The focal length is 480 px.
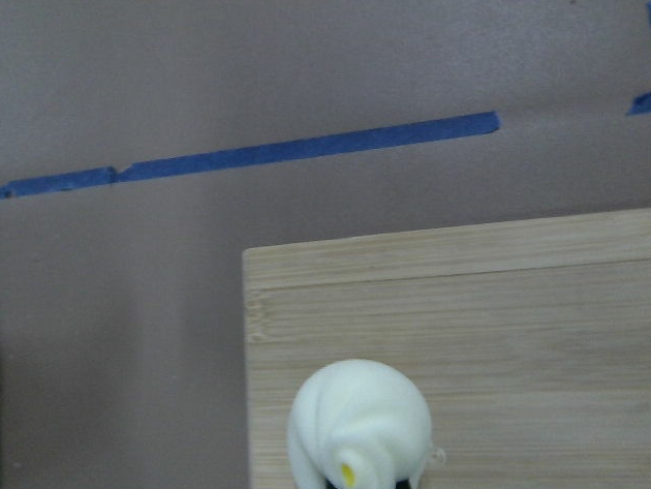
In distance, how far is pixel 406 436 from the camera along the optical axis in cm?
14.7

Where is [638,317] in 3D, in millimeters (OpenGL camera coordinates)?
(114, -27, -173)

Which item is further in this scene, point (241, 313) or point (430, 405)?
point (241, 313)

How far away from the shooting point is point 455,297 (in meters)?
0.188

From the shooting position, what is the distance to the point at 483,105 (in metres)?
0.216

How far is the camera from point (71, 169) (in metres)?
0.261

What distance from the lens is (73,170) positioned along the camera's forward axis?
260 millimetres

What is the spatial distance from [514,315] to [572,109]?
97mm

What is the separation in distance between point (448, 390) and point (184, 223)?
0.482ft

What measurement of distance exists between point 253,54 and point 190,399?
0.175 meters

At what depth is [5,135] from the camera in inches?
10.80

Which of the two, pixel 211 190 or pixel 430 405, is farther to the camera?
pixel 211 190

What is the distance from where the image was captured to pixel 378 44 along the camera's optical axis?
232 mm

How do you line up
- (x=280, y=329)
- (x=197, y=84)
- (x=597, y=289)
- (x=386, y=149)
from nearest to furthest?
(x=597, y=289) → (x=280, y=329) → (x=386, y=149) → (x=197, y=84)

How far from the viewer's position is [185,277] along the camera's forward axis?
236mm

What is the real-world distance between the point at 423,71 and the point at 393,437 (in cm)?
16.3

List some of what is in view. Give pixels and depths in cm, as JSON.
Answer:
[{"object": "bun", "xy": [360, 424], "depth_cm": 14.6}]

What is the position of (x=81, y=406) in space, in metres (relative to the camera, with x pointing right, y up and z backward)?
(-0.122, -0.081, -0.238)
